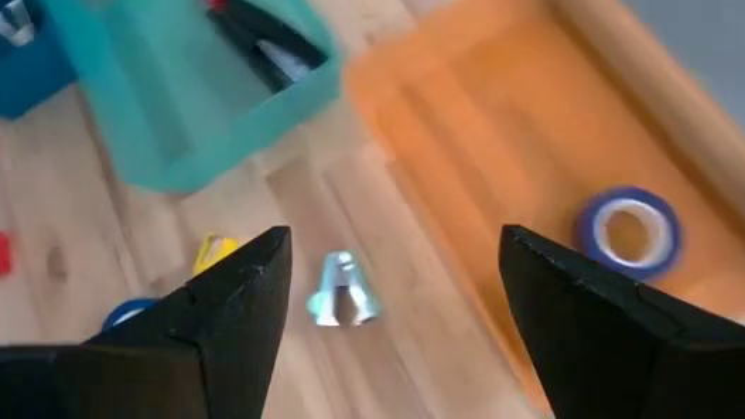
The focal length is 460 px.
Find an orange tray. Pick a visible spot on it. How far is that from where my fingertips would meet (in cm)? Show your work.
Where the fingertips would meet: pixel (402, 243), depth ~ 10.9 cm
Orange tray: pixel (530, 106), depth ~ 35.9 cm
Ahead = object depth - fingertip depth = 35.9 - 10.9 = 25.0 cm
Right of the fingertips ~ 12.4 cm
Down from the fingertips ~ -6.4 cm
Distance = sqrt(ahead**2 + right**2 + down**2) = sqrt(25.0**2 + 12.4**2 + (-6.4)**2) = 28.6 cm
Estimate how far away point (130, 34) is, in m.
0.452
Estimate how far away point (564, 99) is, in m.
0.354
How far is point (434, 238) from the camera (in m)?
0.346
